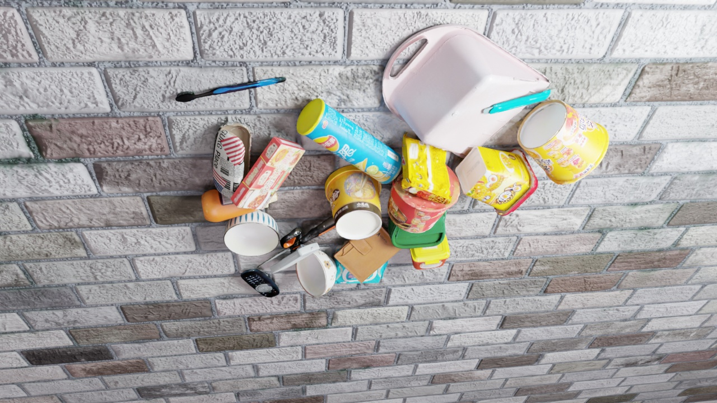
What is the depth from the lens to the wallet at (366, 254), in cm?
119.8
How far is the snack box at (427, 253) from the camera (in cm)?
123.6
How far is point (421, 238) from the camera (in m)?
1.124
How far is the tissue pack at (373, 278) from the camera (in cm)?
126.9
